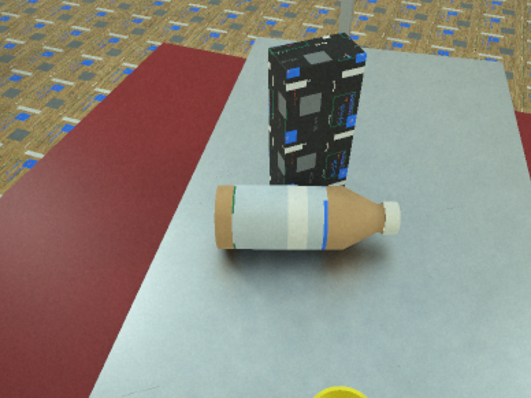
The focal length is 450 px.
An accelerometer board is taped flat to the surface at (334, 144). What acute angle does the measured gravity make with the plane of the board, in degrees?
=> 0
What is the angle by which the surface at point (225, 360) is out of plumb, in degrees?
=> 90
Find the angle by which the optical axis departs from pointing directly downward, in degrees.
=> 44
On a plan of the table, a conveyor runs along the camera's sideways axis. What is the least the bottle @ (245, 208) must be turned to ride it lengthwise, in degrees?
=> 1
